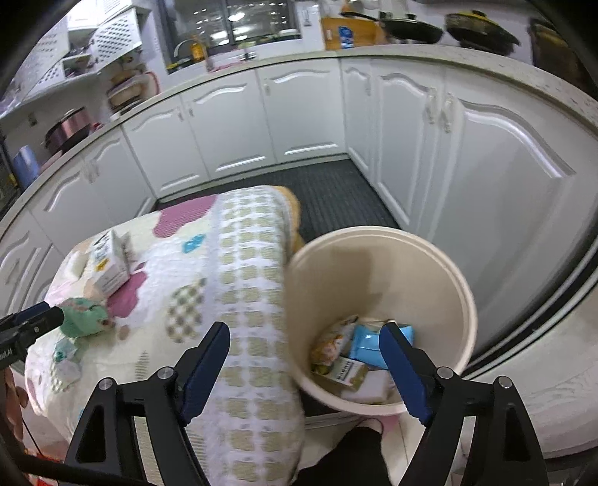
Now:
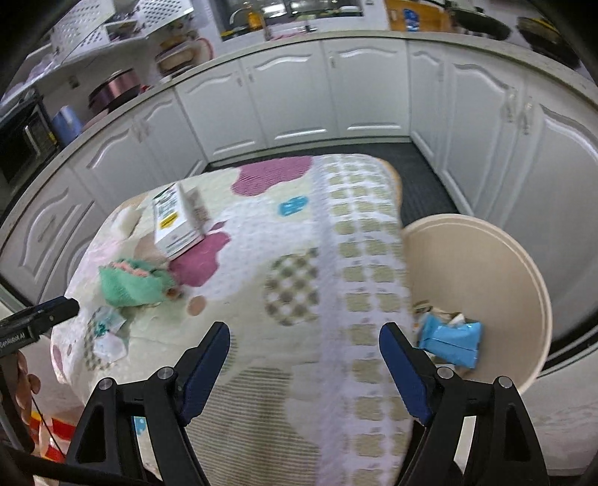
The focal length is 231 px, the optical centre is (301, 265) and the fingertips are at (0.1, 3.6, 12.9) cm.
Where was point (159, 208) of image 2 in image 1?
[96, 253]
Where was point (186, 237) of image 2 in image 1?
[116, 277]
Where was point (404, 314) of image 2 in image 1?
[269, 327]
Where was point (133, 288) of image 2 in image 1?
[79, 321]
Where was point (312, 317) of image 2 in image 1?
[196, 335]
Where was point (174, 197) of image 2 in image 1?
[108, 243]
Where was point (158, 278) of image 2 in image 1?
[95, 312]
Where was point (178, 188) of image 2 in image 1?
[111, 234]
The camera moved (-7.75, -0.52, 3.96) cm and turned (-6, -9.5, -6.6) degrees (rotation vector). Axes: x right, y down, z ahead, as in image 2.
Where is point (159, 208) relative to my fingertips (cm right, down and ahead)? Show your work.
Match in image 1: (96, 253)
Lens distortion: too large to triangulate
Estimated depth ~ 25.1 cm
Right of the camera ~ -18.3 cm
Down from the camera ~ -7.4 cm
From the fingertips = (right, down, depth) - fingertips = (-18.3, -7.4, 25.1) - (0.1, 3.6, 12.9) = (-18.4, -11.0, 12.2) cm
Between the fingers? no
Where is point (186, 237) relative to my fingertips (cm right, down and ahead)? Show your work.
Match in image 1: (116, 277)
Lens distortion: too large to triangulate
Estimated depth ~ 23.1 cm
Right of the camera ~ -12.6 cm
Down from the camera ~ -3.1 cm
From the fingertips = (right, down, depth) - fingertips = (-12.6, -3.1, 23.1) - (0.1, 3.6, 12.9) = (-12.7, -6.7, 10.2) cm
Between the fingers? no
